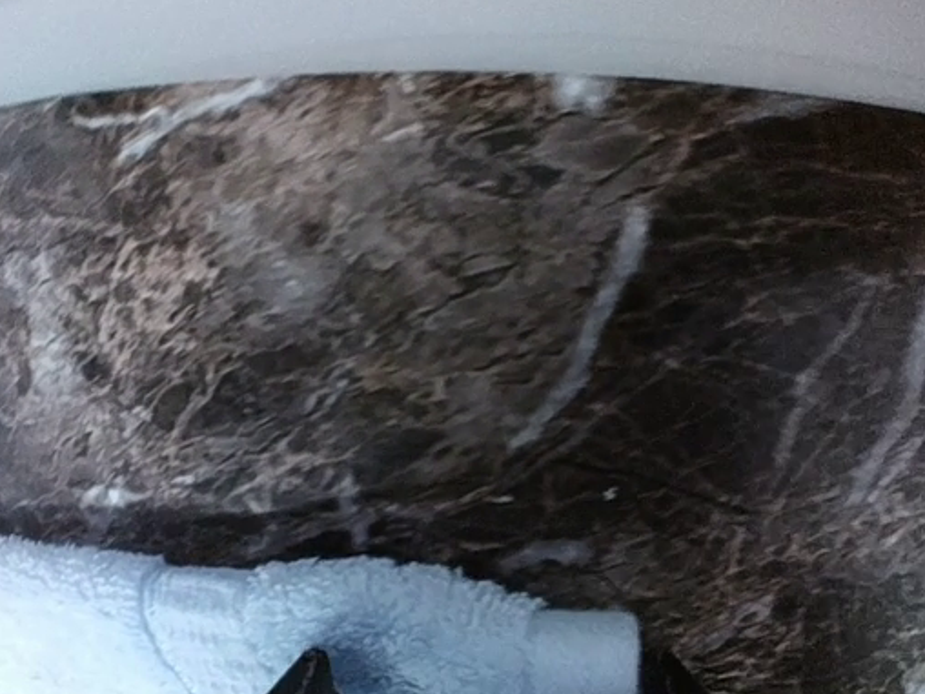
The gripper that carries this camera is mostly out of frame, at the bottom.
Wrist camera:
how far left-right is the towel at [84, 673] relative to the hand 86 millimetres left
